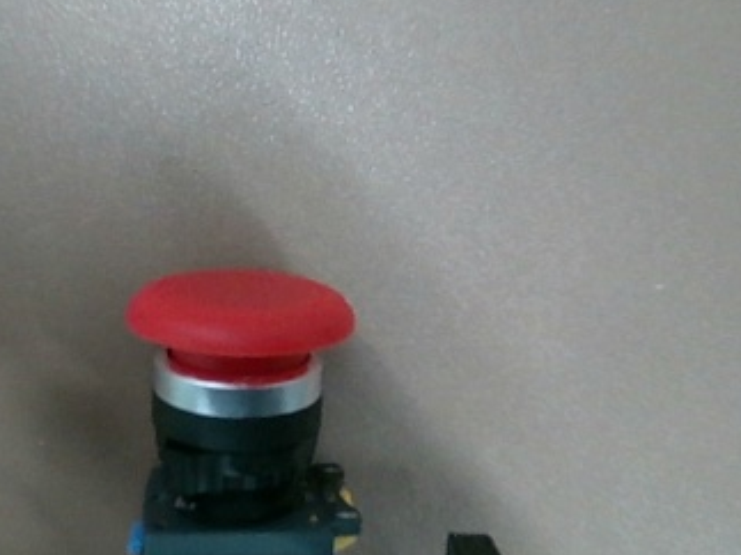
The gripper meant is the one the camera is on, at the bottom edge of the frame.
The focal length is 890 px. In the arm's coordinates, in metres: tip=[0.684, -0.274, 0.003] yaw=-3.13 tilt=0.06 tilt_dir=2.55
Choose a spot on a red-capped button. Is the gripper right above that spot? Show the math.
Red-capped button: pixel (246, 322)
Going straight down, the gripper lands at: (185, 552)
Error right in the image ≈ 0.012 m
Error up in the image ≈ 0.048 m
Image right, in the arm's axes = (cos(yaw), sin(yaw)) = (cos(-3.13), sin(-3.13)) = (-1.000, -0.012)
Image up, in the arm's axes = (-sin(yaw), cos(yaw)) = (0.012, -1.000)
Move = error right × image right + error up × image up = 0.012 × (-1.000, -0.012) + 0.048 × (0.012, -1.000) = (-0.011, -0.048) m
New position = tip + move = (0.684, -0.274) + (-0.011, -0.048) = (0.673, -0.322) m
Length of the move = √((-0.011)² + (-0.048)²) = 0.049 m
Lined up (within 0.02 m)? 0.049 ≥ 0.02, so no
